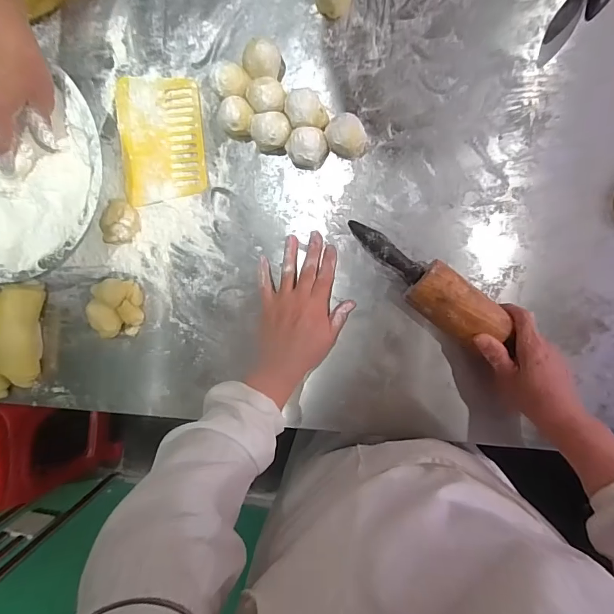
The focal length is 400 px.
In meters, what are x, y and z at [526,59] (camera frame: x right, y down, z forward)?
(0.269, -0.305, 0.492)

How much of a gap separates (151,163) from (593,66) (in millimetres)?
573

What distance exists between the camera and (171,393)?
58.3cm

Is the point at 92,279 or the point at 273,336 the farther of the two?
the point at 92,279

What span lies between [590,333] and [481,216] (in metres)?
0.209

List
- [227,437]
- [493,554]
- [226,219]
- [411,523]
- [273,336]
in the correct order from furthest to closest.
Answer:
1. [226,219]
2. [273,336]
3. [227,437]
4. [411,523]
5. [493,554]

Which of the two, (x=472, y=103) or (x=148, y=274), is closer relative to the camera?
(x=472, y=103)

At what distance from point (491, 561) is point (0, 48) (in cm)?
60.5

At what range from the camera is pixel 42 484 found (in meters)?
1.186

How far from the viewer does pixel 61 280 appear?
1.891 ft

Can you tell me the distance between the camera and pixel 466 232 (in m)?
0.521

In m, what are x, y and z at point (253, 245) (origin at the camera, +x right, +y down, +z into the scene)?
(-0.074, -0.084, 0.551)

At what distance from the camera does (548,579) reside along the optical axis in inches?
8.20

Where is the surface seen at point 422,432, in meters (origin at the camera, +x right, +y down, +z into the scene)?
(0.168, 0.182, 0.588)

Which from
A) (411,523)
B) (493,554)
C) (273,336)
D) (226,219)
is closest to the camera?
(493,554)

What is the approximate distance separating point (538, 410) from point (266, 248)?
0.377 metres

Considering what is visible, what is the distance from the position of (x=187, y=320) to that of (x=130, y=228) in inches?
5.66

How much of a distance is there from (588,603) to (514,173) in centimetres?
45.5

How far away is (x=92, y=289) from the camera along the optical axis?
554mm

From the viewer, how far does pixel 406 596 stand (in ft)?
0.751

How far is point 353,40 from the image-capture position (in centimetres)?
50.9

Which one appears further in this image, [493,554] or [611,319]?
[611,319]

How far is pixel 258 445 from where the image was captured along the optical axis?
416 mm
